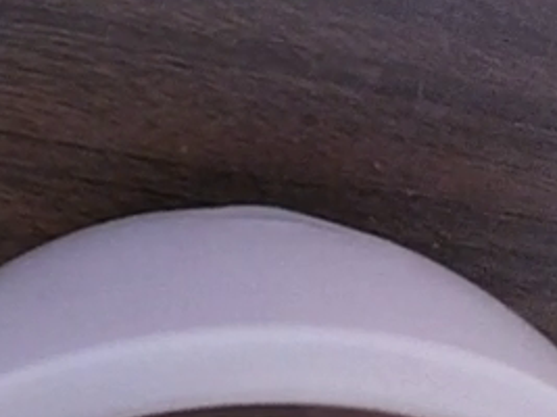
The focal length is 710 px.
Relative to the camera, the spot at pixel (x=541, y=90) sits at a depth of 13.2 cm.
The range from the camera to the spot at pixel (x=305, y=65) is 12.4 cm.
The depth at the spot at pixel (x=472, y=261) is 12.6 cm.
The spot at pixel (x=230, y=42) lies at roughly 12.3 cm from the camera.
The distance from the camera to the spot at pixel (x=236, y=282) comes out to 7.6 cm.
